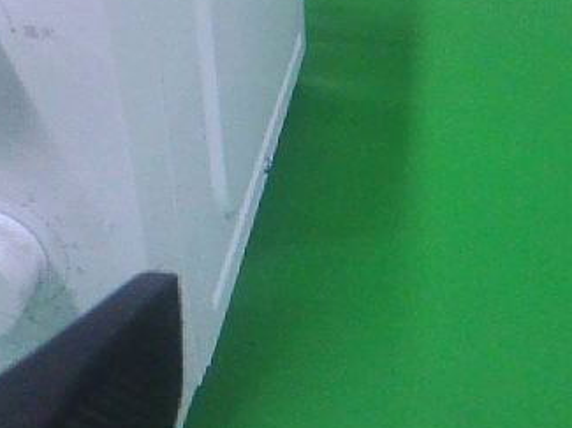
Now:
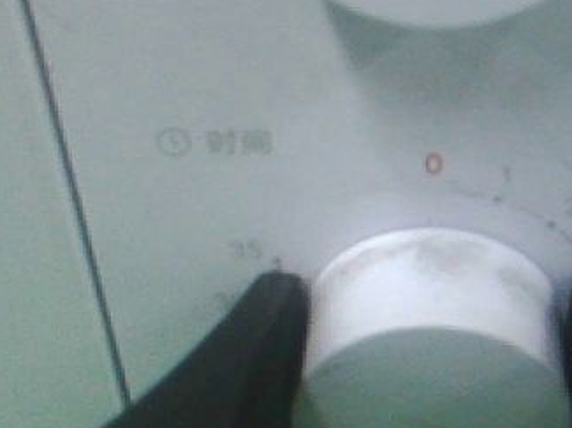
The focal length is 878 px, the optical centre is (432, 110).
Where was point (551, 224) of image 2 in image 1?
[23, 205]
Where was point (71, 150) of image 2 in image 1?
out of view
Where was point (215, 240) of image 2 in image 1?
out of view
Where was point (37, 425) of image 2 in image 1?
out of view
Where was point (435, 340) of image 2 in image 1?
out of view
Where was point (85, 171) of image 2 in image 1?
out of view
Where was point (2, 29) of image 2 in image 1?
out of view
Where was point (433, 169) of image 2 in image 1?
out of view
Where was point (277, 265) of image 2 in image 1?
out of view
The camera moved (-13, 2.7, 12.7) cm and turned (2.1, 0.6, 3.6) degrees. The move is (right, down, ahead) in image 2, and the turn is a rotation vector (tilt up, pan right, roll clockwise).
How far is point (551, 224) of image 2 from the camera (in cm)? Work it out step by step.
In image 1: (23, 205)
Lens distortion: small
Corrected for the turn = (23, 205) rotated by (-2.1, -0.6, -3.6) degrees = (17, 264)
Disparity in x = 17 - 551 = -534 px
Pixels from centre = 17 - 432 = -415 px
Depth = (focal length * move right - pixels from centre * move ahead) / disparity = (878 * (-13) - (-415) * 12.7) / (-534) = (-11414 - (-5270.5)) / (-534) = -6143.5 / (-534) = 11.5 cm
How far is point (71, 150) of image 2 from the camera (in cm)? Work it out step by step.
In image 1: out of view, so can't triangulate
Depth by eye ~ 11.2 cm
